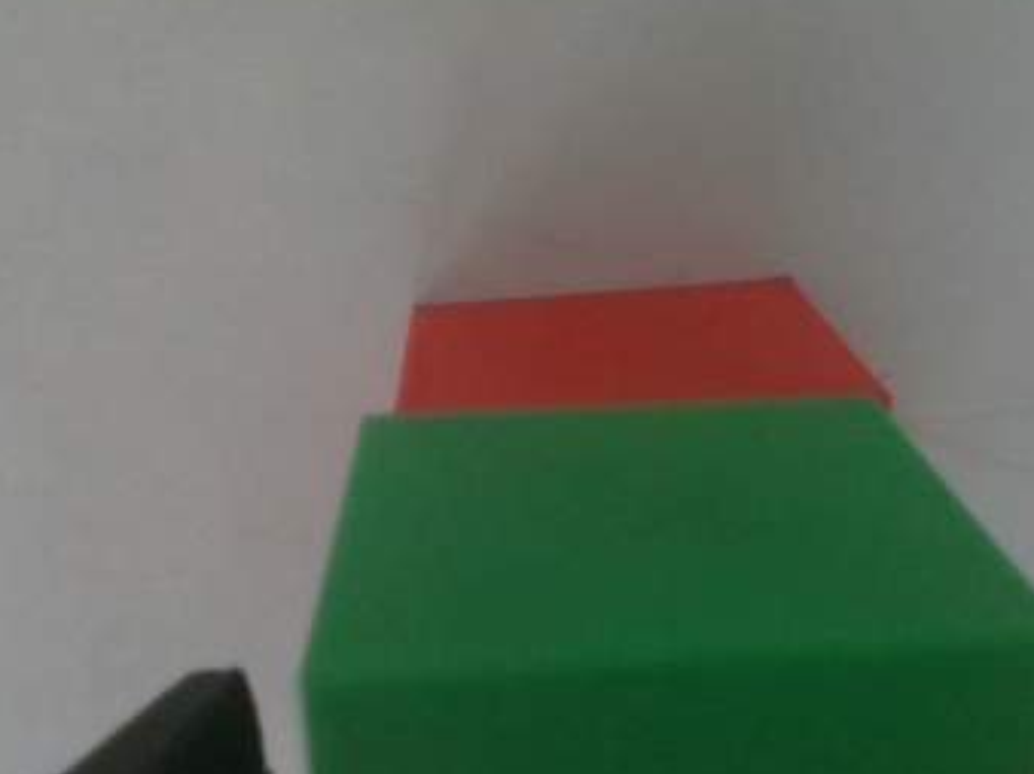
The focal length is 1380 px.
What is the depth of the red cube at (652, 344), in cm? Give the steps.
Real size ≈ 5.0 cm
Endpoints: (406, 348), (845, 342)
Apparent size = sqrt((845 - 406)^2 + (348 - 342)^2) = 439 px
Depth = focal length * real size / apparent size = 1380 * 5.0 / 439 = 15.7 cm
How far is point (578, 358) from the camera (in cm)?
14.8
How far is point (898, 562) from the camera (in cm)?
13.6
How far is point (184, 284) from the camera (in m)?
0.16
